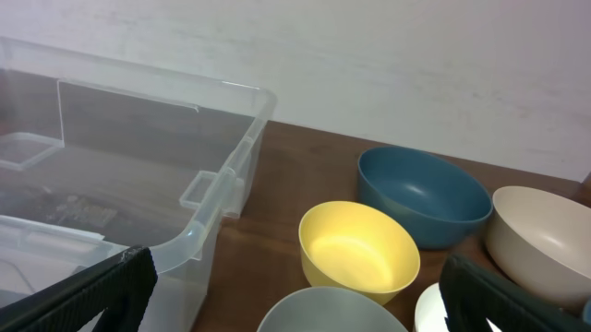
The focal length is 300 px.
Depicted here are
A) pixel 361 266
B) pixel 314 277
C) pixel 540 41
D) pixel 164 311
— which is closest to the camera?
pixel 164 311

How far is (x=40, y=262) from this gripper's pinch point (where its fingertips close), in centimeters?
15.7

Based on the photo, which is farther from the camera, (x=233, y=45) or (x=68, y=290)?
(x=233, y=45)

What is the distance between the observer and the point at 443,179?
428mm

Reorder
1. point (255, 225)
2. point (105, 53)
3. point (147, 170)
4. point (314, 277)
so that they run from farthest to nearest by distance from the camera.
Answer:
point (105, 53)
point (147, 170)
point (255, 225)
point (314, 277)

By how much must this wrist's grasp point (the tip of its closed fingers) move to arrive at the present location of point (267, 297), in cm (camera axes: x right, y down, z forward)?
(-2.3, 8.7, 17.9)

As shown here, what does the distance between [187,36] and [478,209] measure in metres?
0.534

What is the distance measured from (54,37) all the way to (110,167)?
37.9 cm

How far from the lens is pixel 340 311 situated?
0.239 metres

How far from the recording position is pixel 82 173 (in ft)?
1.220

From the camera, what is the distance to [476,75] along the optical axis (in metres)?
0.526

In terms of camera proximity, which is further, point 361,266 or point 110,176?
point 110,176

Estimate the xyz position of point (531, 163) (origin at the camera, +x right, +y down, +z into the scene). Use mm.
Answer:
(481, -2, 597)

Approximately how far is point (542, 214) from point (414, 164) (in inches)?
6.93

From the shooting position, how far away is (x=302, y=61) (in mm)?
537

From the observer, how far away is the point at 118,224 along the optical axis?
1.012 feet

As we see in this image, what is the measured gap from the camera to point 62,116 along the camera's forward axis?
40.2cm

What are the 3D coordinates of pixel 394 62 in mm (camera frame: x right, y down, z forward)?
(180, -181, 526)

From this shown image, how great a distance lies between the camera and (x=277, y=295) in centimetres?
27.7

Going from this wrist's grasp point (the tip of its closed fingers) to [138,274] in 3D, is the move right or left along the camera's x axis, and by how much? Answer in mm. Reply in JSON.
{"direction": "left", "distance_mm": 47}

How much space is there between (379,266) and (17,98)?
50.9 cm

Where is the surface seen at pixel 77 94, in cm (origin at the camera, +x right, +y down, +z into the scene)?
(-27.8, -9.1, 38.3)

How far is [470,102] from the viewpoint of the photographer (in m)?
0.551

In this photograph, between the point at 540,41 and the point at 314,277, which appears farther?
the point at 540,41

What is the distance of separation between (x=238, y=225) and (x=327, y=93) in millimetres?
327

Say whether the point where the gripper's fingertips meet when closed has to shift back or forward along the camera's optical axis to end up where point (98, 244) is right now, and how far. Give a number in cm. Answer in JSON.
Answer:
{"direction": "forward", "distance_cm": 5.3}

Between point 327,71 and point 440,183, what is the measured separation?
0.890 feet
